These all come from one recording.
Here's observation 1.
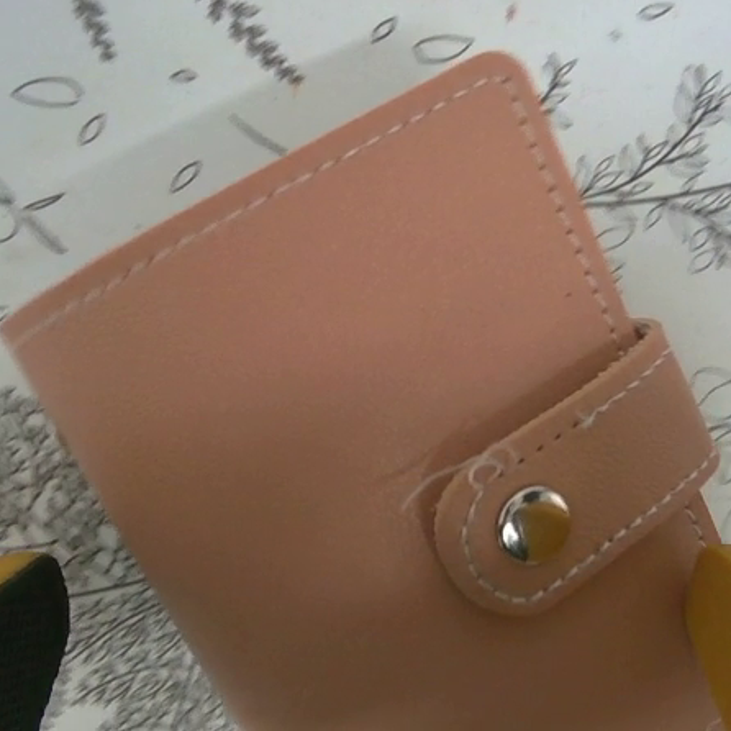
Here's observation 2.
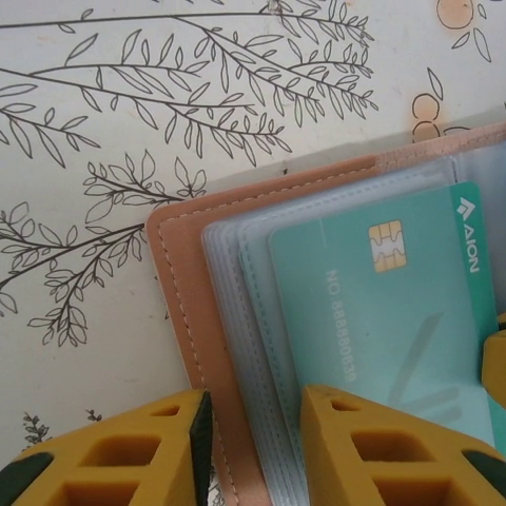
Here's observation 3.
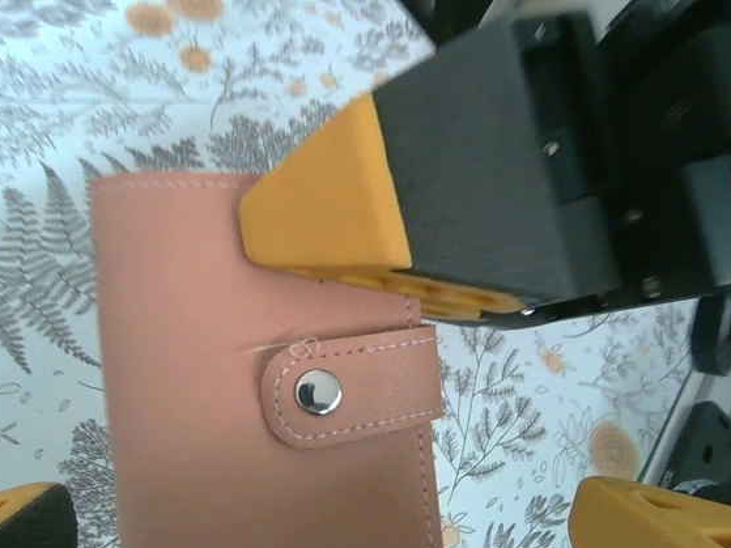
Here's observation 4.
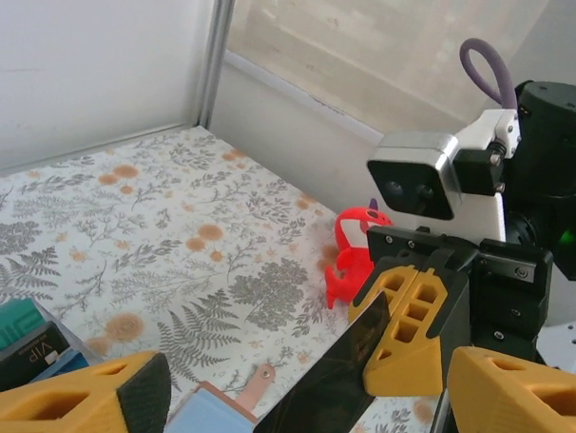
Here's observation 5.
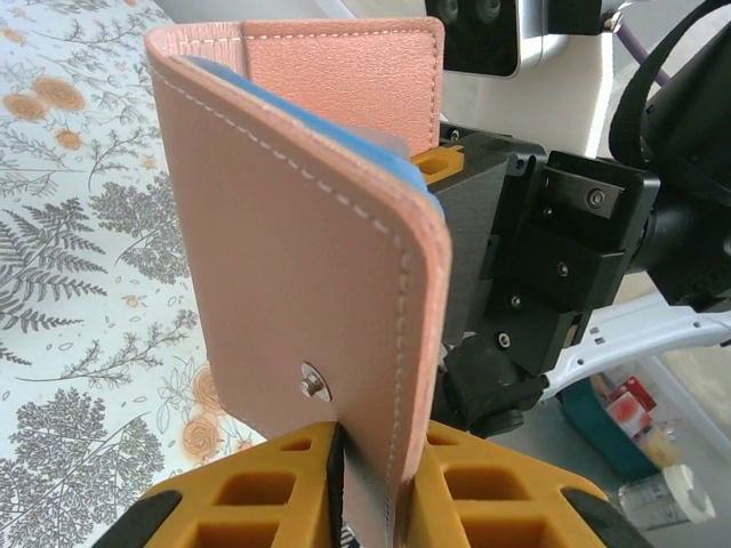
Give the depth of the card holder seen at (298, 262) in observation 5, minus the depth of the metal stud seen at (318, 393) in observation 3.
-29 millimetres
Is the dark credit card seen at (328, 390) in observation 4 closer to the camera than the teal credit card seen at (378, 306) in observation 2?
no
